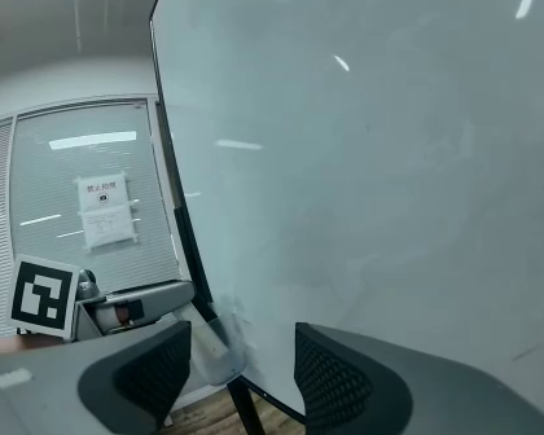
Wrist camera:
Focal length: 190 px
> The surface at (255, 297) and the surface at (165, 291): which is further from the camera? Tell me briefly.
The surface at (255, 297) is more distant.
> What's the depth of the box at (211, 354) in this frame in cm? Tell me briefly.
The camera is 20.4 centimeters from the box at (211, 354).
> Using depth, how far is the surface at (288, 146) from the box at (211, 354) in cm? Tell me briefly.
The distance is about 24.7 centimeters.
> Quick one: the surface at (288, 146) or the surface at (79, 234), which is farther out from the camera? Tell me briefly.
That would be the surface at (79, 234).
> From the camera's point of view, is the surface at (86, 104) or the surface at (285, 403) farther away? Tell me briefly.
It would be the surface at (86, 104).
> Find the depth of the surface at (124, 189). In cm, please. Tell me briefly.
Estimated at 106.1 centimeters.
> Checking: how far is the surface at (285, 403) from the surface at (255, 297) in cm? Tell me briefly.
They're about 15.9 centimeters apart.
